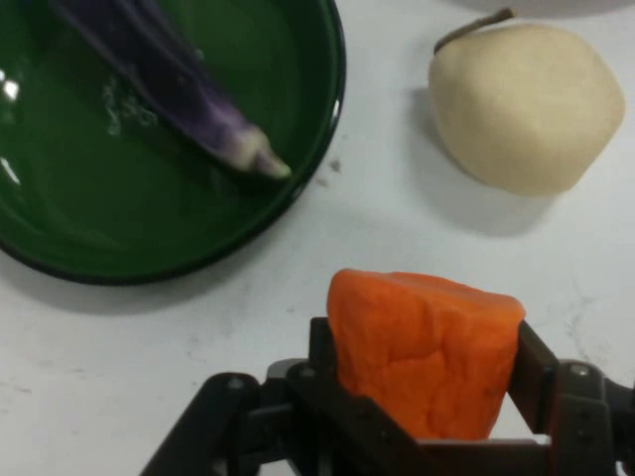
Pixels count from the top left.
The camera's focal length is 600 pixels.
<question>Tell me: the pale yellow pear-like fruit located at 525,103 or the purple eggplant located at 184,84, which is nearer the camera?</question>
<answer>The pale yellow pear-like fruit</answer>
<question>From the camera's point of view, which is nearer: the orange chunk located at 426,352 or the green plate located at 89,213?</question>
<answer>The orange chunk</answer>
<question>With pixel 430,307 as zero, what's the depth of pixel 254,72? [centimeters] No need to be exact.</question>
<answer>About 18 cm</answer>
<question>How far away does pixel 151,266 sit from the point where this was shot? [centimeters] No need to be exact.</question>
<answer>About 30 cm</answer>
